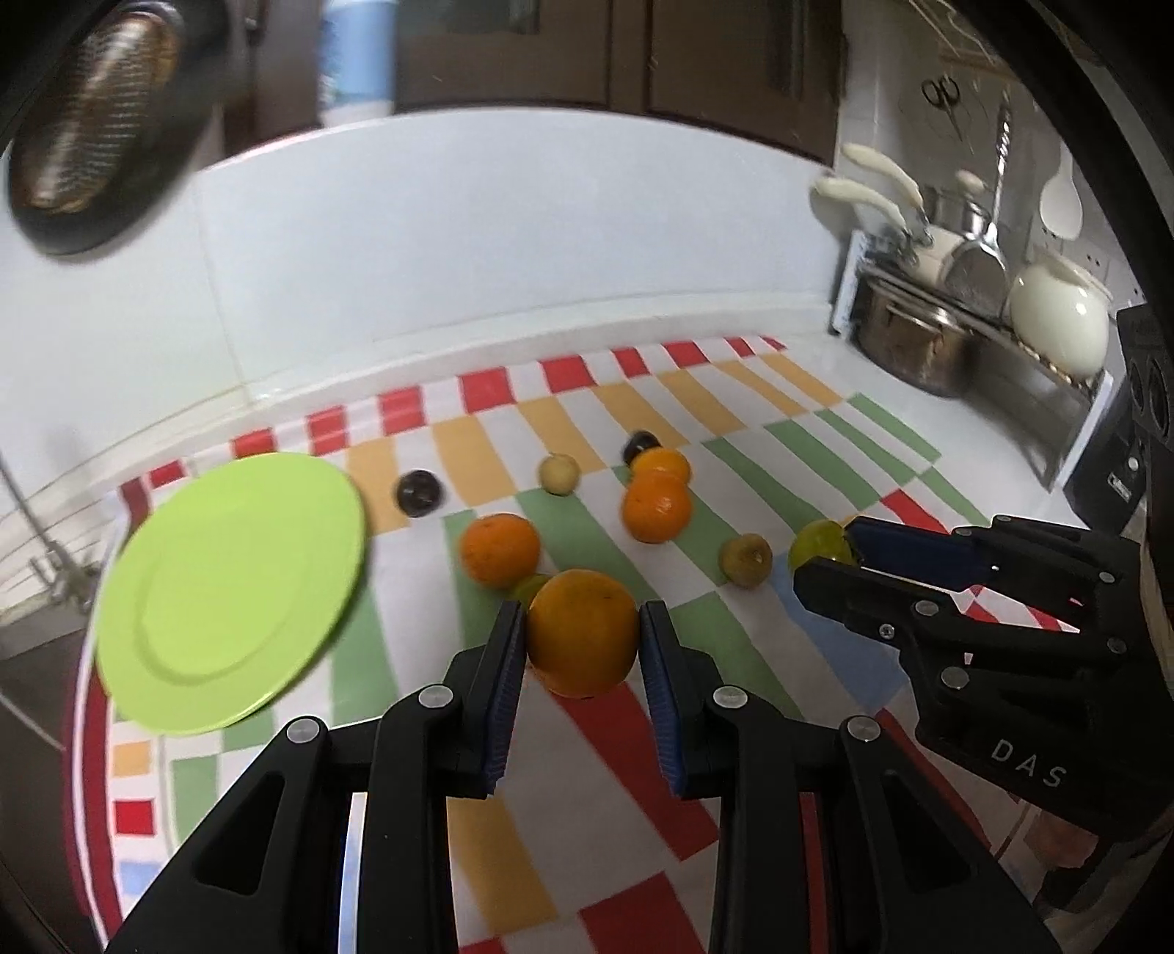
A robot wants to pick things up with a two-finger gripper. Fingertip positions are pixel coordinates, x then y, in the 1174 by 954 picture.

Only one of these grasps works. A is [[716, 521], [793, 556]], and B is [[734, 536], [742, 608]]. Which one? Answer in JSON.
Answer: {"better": "B", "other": "misses"}

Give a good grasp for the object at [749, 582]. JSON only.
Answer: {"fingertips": [[699, 551], [783, 589]]}

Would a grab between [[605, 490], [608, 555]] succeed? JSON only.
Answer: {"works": false, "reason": "slips"}

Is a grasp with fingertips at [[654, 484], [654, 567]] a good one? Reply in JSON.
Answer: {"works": true}

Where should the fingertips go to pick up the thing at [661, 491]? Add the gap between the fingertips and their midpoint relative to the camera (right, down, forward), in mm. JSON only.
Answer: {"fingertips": [[602, 545], [701, 507]], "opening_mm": 68, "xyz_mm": [41, 15, 253]}

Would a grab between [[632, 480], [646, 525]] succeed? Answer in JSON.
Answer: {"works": false, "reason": "misses"}

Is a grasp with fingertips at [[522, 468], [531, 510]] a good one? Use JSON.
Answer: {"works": false, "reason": "slips"}

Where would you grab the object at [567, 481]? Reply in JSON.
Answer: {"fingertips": [[519, 487], [595, 478]]}

